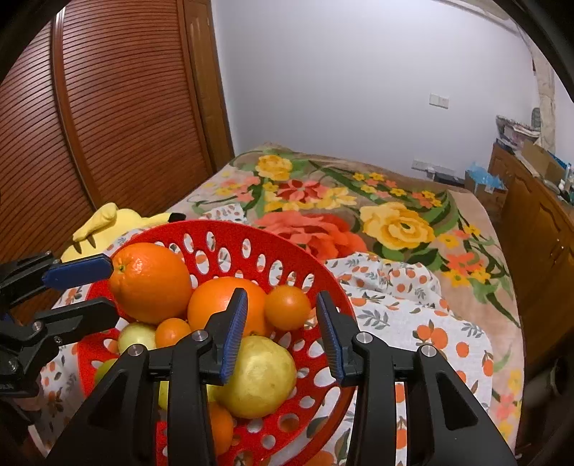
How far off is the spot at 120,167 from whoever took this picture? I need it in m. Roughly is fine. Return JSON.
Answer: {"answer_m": 0.71}
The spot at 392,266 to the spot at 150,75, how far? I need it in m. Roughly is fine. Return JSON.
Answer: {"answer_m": 1.21}
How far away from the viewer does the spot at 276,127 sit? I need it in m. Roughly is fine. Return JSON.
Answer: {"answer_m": 1.95}
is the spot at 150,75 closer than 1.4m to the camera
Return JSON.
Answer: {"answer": true}
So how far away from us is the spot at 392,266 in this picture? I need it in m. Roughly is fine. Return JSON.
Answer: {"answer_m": 0.50}
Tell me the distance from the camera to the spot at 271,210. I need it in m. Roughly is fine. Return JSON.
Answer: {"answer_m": 0.90}
